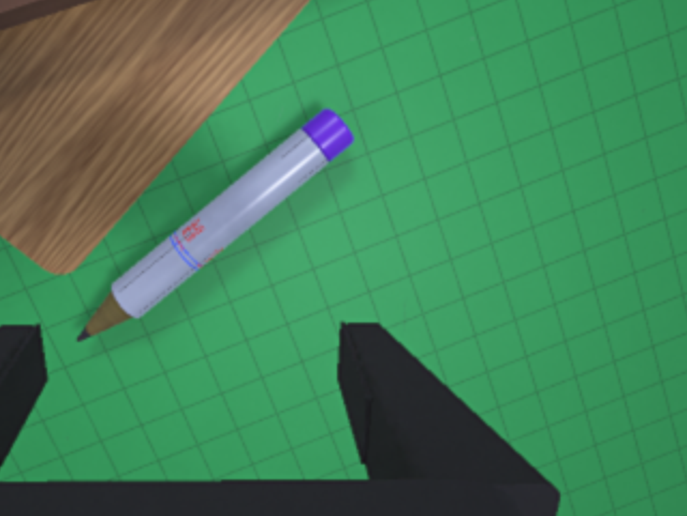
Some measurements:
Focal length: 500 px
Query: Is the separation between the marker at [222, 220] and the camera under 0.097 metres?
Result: nope
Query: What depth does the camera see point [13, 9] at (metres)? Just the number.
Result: 0.129
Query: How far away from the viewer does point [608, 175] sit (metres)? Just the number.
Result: 0.224
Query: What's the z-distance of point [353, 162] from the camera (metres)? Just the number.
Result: 0.195
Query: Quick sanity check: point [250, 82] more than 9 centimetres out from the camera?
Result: yep
